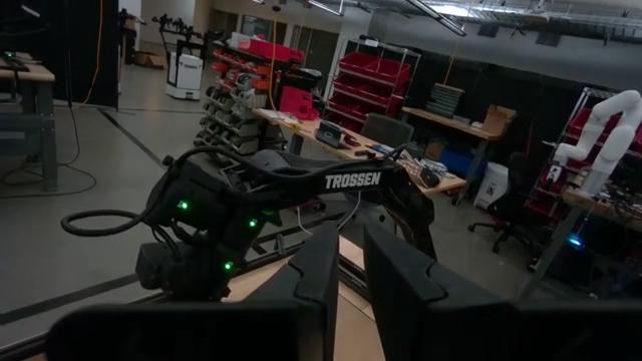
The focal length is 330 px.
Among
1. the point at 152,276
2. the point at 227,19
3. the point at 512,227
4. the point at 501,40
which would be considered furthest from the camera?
the point at 227,19

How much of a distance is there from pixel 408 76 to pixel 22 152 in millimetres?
4467

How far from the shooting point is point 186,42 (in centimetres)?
548.0

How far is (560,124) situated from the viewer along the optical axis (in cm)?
404.7

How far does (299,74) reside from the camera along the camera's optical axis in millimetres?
3141

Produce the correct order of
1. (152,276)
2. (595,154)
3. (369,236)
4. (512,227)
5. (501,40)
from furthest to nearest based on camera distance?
(501,40)
(512,227)
(595,154)
(152,276)
(369,236)

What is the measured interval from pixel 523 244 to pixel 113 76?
17.475ft

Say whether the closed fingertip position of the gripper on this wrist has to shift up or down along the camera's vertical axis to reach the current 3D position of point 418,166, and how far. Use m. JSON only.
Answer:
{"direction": "up", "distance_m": 0.137}

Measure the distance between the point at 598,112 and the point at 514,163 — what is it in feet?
5.43

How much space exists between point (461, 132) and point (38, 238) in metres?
4.65

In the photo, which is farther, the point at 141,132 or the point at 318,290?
the point at 141,132

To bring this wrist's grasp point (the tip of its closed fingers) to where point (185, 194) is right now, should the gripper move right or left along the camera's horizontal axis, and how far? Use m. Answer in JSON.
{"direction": "left", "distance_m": 0.158}

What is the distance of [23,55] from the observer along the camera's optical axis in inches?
94.02

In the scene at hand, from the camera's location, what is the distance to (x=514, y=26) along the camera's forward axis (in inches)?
175.04

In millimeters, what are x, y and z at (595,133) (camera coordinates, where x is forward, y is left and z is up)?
(1953, -1660, 301)

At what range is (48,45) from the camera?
11.488ft

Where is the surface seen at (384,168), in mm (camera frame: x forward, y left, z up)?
(486, -92, 21)

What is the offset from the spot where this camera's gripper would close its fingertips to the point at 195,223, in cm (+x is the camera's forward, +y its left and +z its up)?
(25.6, 15.5, -2.6)

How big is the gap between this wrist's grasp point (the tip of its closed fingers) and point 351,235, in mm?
2763

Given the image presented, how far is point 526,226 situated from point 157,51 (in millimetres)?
6484

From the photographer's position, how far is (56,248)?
1.91 metres

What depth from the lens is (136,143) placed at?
364.4 centimetres

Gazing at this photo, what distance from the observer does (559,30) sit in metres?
4.16

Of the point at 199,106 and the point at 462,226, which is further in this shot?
the point at 199,106

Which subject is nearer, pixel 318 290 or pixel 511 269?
pixel 318 290

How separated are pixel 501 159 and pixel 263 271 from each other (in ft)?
14.79

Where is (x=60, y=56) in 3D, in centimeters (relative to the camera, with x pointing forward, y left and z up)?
(361.9, 295.8, 142.9)
